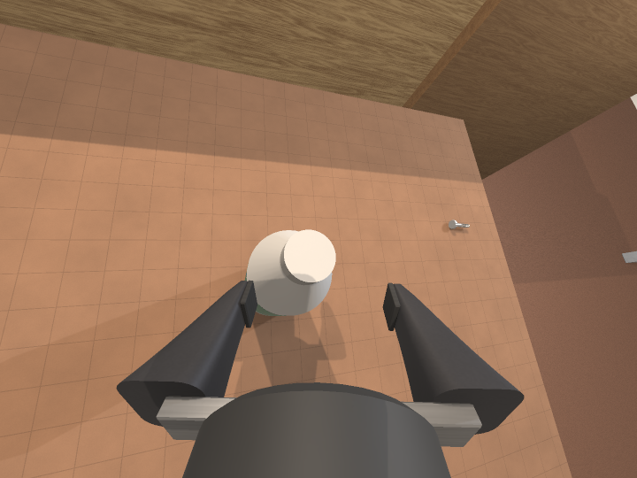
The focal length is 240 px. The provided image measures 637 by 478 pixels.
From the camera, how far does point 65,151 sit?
0.263 metres

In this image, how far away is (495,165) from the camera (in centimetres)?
141.4

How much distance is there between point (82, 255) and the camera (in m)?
0.241

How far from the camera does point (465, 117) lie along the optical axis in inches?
39.58

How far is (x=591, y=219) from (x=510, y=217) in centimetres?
91.6

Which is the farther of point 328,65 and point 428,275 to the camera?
point 328,65

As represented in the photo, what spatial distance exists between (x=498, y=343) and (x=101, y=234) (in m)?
0.531

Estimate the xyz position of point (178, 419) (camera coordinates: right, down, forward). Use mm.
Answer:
(-39, 49, 67)

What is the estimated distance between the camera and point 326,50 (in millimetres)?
531

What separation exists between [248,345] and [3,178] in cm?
29.3

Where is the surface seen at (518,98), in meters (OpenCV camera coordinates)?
(0.768, -0.537, 0.933)

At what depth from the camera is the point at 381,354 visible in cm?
30.4

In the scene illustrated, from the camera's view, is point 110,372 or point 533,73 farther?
point 533,73

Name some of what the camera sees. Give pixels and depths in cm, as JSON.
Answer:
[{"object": "bottle", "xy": [298, 265], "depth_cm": 13.1}, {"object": "bolt", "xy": [454, 225], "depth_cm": 39.1}]

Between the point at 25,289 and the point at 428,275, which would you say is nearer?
the point at 25,289

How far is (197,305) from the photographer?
0.848 feet

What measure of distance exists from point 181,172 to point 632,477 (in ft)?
8.258

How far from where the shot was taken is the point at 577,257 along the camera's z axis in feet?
5.661
